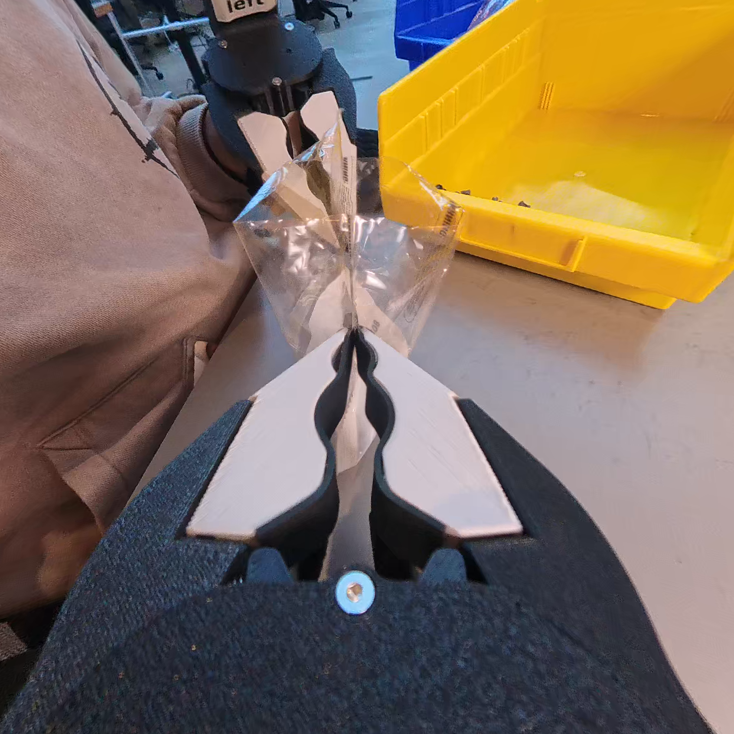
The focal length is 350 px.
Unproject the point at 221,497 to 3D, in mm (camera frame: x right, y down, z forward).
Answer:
(-29, 26, 69)

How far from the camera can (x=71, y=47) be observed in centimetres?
21.3

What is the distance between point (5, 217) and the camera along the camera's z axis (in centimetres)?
17.3

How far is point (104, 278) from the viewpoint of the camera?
20.0 centimetres

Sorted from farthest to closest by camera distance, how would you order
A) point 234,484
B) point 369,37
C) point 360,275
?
point 369,37, point 360,275, point 234,484

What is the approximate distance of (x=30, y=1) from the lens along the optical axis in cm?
19.6

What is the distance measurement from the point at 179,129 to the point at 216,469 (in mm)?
328

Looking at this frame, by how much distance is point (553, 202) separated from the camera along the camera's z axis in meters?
0.298

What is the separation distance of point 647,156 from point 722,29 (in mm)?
102

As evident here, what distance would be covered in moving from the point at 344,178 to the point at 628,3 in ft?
1.233

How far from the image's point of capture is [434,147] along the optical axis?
0.282 metres

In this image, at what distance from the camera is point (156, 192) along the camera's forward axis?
0.820ft

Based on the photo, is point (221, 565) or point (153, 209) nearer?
point (221, 565)

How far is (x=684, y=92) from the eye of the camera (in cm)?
32.9

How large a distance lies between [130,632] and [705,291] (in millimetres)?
257

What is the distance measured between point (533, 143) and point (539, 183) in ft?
0.243

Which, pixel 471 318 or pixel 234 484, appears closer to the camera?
pixel 234 484

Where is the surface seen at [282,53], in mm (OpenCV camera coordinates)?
(-55, -198, 219)

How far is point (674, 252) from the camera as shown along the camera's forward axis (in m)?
0.179

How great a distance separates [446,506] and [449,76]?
323mm

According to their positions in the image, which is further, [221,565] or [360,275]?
[360,275]

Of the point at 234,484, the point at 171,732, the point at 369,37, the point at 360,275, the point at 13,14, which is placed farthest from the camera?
the point at 369,37

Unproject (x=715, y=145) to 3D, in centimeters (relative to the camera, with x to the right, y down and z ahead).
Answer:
(30.0, -19.2, 30.9)
